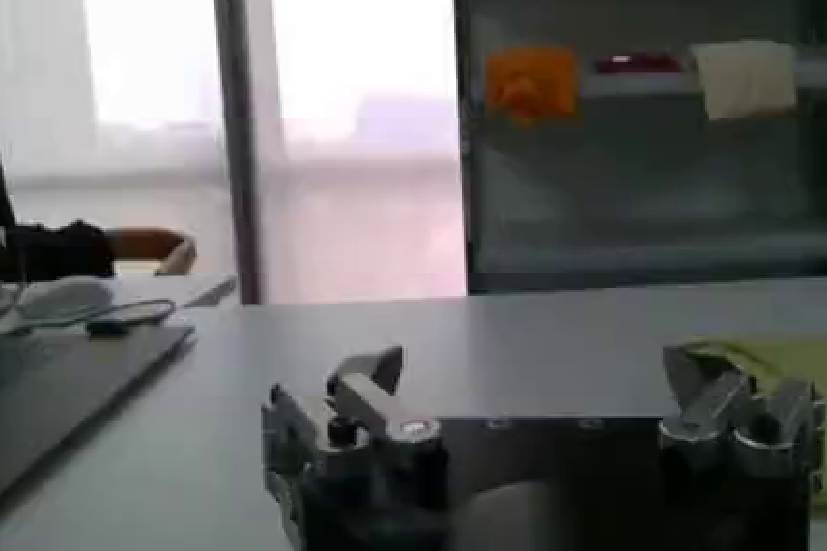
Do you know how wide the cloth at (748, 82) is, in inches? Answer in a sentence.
For the cloth at (748, 82), the width is 7.7 inches.
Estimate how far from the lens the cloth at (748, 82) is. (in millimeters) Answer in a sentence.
From the viewpoint of this photo, the cloth at (748, 82) is 1307 millimeters away.
